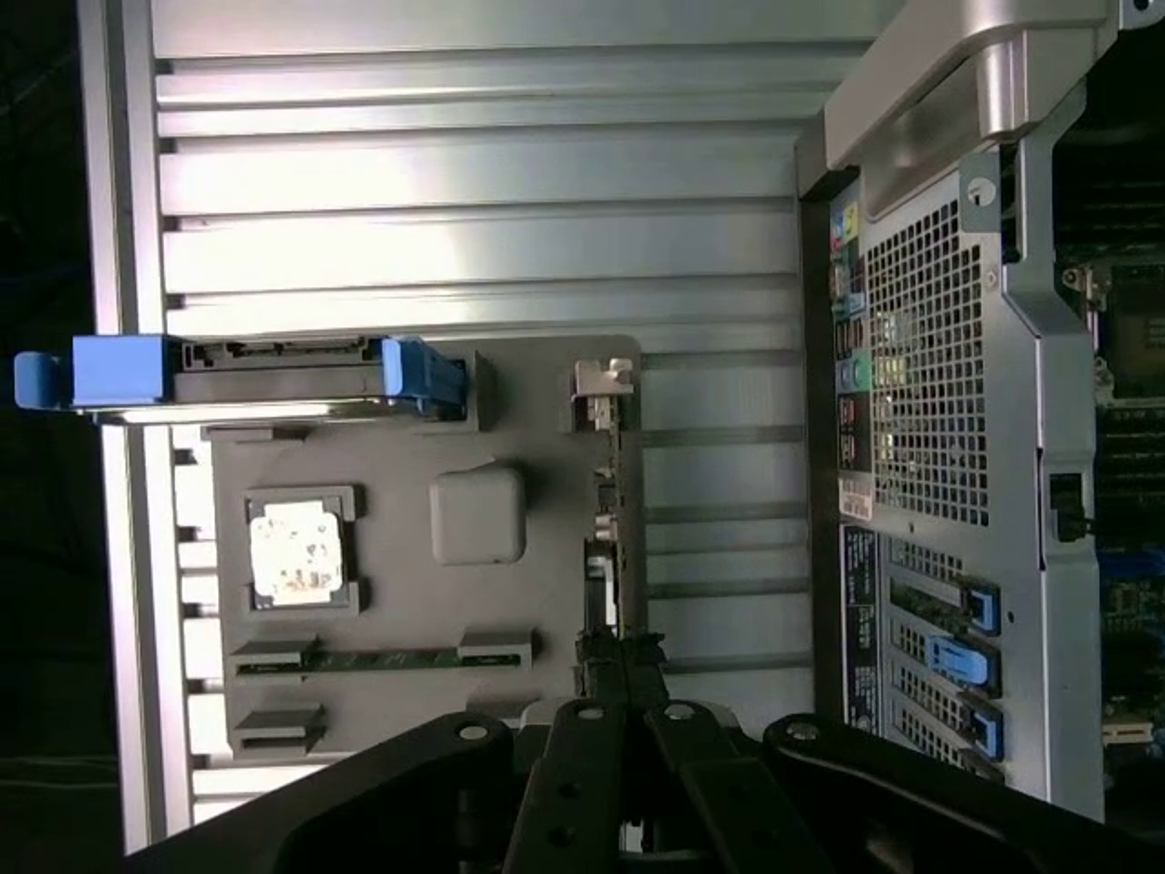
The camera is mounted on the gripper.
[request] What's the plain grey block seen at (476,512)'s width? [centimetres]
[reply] about 3 cm
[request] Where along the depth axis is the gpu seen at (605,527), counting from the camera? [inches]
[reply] about 12 in
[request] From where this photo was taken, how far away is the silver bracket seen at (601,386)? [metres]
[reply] about 0.25 m
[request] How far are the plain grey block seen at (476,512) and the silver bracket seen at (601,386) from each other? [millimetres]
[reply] about 61 mm
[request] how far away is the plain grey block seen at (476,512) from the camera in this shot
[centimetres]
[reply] about 23 cm
